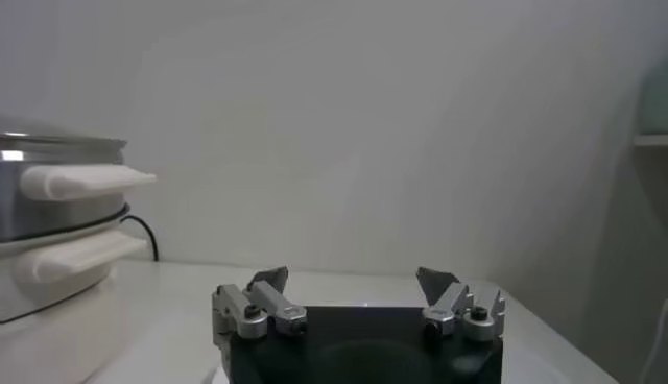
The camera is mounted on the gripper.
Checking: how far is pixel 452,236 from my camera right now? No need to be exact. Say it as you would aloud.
Sixty-four centimetres.
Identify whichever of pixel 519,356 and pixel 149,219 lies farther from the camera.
Pixel 149,219.
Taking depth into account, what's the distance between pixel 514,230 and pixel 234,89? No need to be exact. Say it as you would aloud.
Fifty-seven centimetres.
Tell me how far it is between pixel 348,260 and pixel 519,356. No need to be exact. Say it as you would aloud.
Thirty-four centimetres.
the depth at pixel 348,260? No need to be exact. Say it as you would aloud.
Sixty-four centimetres.
